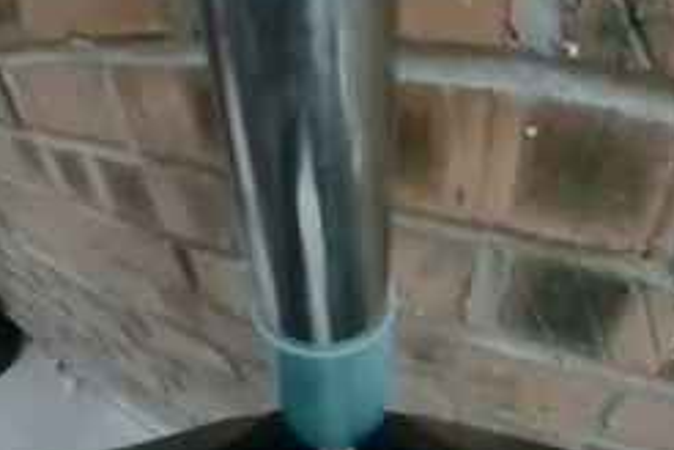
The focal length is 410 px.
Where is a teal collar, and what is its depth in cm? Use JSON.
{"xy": [324, 382], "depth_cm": 8.0}
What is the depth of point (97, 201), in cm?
27.1
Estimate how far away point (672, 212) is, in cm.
10.7
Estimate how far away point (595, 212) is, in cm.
12.0
